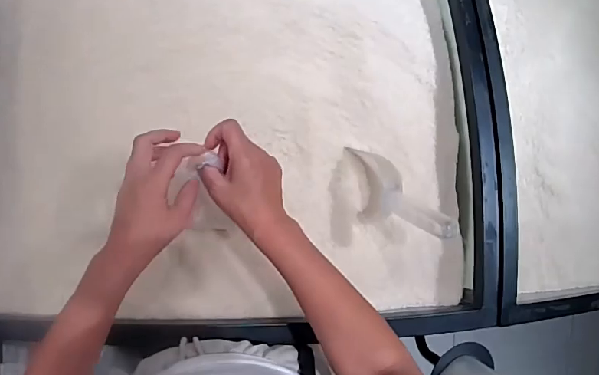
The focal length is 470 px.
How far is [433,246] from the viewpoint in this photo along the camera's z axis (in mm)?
724

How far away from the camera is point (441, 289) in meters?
0.722

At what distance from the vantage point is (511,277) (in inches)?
26.16

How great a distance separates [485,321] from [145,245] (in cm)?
49.8

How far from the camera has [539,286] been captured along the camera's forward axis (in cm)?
78.0

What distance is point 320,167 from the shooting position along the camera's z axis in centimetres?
71.2

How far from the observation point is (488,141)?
2.218ft

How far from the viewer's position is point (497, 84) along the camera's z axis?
0.689 m

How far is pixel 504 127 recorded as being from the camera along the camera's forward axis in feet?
2.241

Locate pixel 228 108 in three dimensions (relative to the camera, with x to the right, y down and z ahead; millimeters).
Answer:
(-97, -110, 650)

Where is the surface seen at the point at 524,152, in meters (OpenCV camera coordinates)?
(0.418, -0.066, 0.795)

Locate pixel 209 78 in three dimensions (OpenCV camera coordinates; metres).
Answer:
(-0.120, -0.151, 0.636)

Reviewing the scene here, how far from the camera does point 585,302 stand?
683 millimetres
